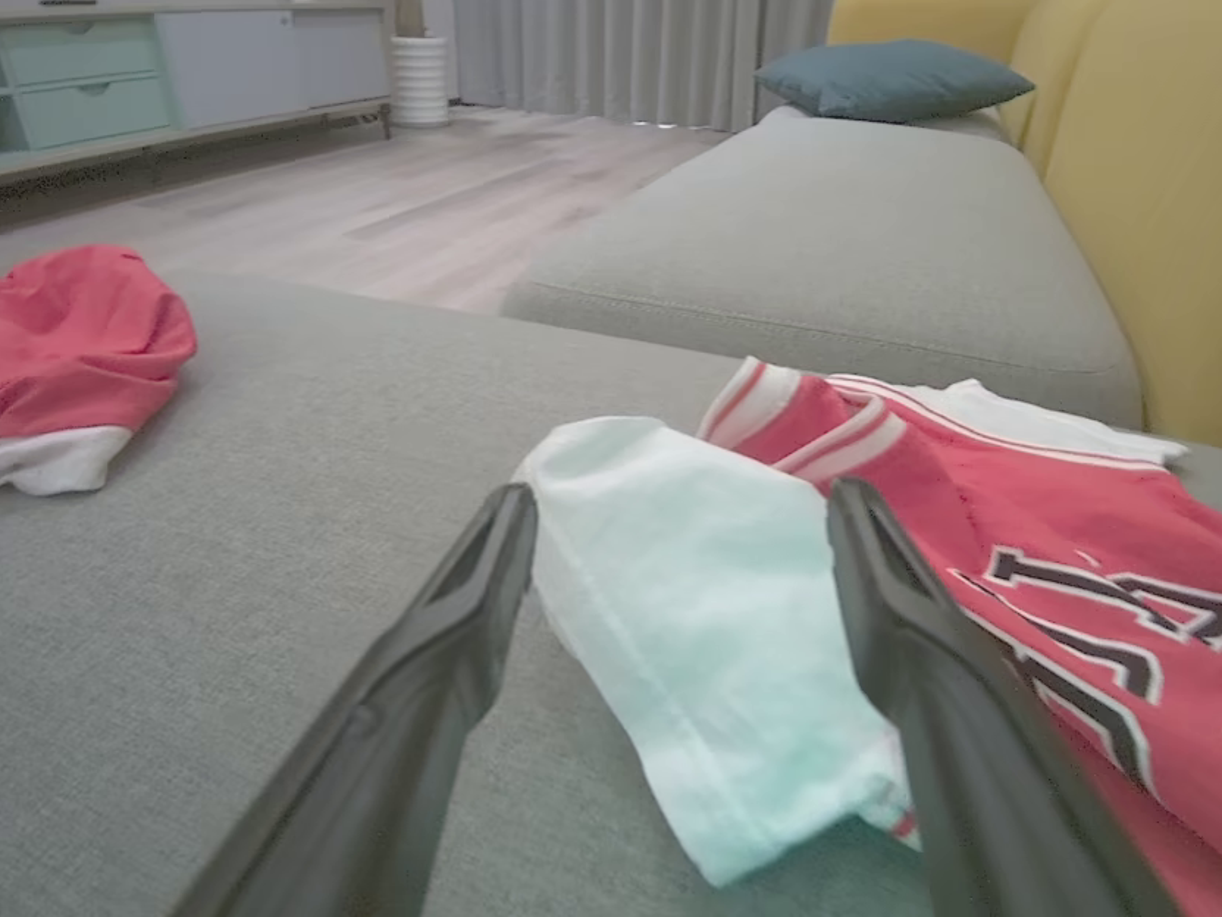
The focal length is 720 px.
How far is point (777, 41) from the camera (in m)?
3.346
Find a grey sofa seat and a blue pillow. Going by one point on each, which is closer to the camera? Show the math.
Grey sofa seat: at (851, 246), depth: about 66.0 cm
Blue pillow: at (902, 81), depth: about 149.1 cm
Compare the depths: 66.0 < 149.1
Closer: grey sofa seat
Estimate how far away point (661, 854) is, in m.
0.168
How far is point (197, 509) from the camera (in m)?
0.270
